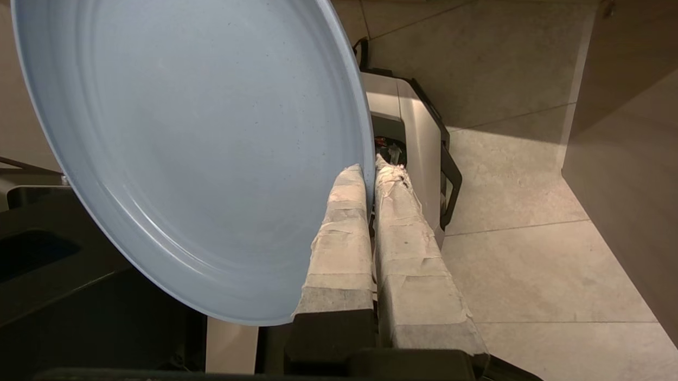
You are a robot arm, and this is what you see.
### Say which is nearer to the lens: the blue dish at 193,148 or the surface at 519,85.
the blue dish at 193,148

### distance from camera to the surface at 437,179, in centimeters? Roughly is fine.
90 centimeters

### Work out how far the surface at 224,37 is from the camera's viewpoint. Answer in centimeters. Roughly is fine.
16 centimeters

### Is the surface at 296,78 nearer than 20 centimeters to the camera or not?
yes

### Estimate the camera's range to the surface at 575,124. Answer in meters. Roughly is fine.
0.86 meters

